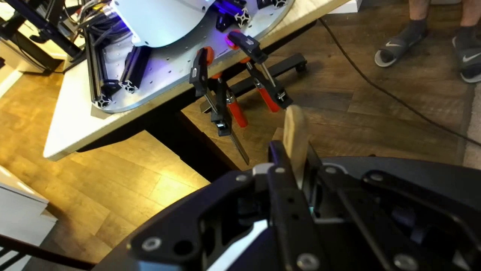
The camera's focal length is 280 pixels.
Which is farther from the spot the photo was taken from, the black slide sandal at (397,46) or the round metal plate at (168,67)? The black slide sandal
